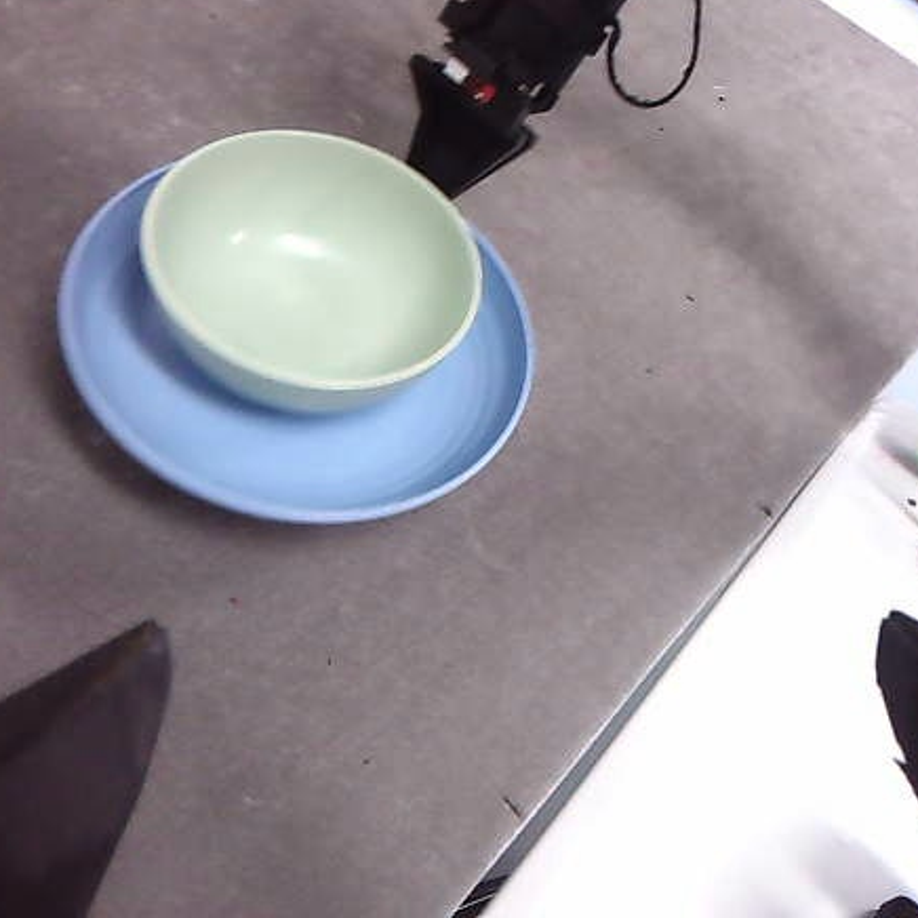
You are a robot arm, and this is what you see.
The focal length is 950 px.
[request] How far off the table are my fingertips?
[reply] about 26.7 centimeters
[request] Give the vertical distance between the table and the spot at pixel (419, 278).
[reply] about 5.2 centimeters
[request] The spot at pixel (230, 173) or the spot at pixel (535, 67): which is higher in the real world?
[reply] the spot at pixel (535, 67)
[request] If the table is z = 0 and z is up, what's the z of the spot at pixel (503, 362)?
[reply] about 3.7 centimeters
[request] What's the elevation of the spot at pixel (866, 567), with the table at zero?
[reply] about 0.0 centimeters
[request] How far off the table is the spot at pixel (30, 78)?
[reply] about 0.0 centimeters
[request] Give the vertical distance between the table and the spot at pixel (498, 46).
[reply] about 13.2 centimeters
